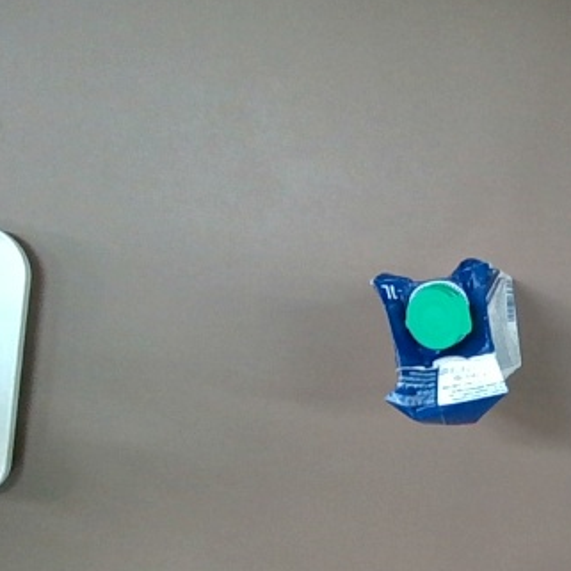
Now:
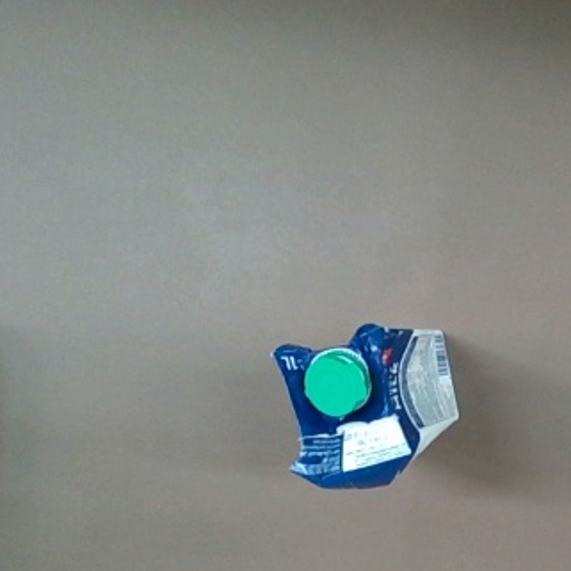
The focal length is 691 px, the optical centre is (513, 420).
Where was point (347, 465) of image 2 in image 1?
[442, 399]
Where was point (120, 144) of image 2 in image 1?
[194, 58]
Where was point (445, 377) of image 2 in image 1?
[512, 324]
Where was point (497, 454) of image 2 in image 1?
[555, 405]
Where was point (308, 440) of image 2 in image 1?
[405, 371]
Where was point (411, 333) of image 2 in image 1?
[498, 274]
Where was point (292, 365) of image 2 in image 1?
[392, 294]
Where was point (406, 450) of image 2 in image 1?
[503, 389]
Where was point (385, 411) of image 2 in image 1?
[485, 348]
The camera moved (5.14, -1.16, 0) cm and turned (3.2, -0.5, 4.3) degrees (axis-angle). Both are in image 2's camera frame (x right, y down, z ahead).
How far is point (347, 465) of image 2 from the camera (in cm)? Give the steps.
Match in image 1: (442, 399)
Lens distortion: small
With the camera's turn undone = (442, 399) rotated by (-3.2, 0.5, -4.3) degrees = (448, 443)
Shift in x = 448 - 347 = 101 px
Pixels from centre = 448 - 513 = -65 px
Depth = (focal length · move right - pixels from centre · move ahead) / shift = (691 · 5.14 - (-65) · 0) / 101 = (3551.74 - 0) / 101 = 3551.74 / 101 = 35.2 cm
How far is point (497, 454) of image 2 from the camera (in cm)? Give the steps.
Match in image 1: (555, 405)
Lens distortion: small
With the camera's turn undone = (555, 405) rotated by (-3.2, 0.5, -4.3) degrees = (561, 440)
Shift in x = 561 - 497 = 64 px
Pixels from centre = 561 - 513 = 48 px
Depth = (focal length · move right - pixels from centre · move ahead) / shift = (691 · 5.14 - 48 · 0) / 64 = (3551.74 - 0) / 64 = 3551.74 / 64 = 55.5 cm
